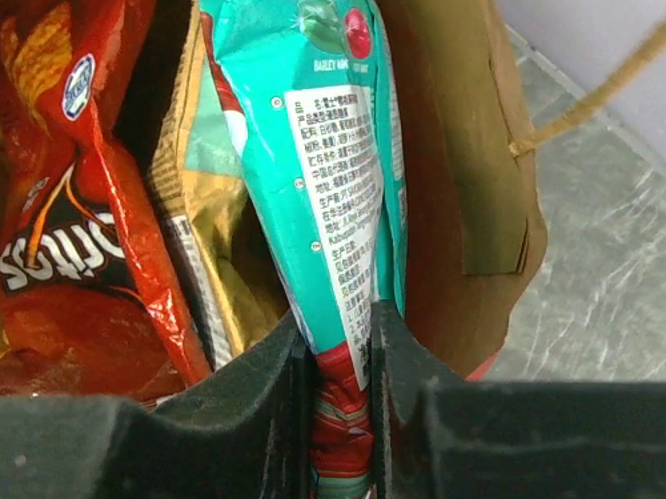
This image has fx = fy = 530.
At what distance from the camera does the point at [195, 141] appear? 15.9 centimeters.
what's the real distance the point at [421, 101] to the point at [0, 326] 25.2 centimeters.
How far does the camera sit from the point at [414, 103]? 21.5 centimeters.
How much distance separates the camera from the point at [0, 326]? 29.4 centimeters.
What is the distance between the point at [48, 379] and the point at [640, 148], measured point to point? 48.9 centimeters.
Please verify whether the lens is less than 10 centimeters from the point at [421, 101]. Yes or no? No.
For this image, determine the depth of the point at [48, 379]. 27.1 centimeters.
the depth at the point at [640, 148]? 45.8 centimeters.
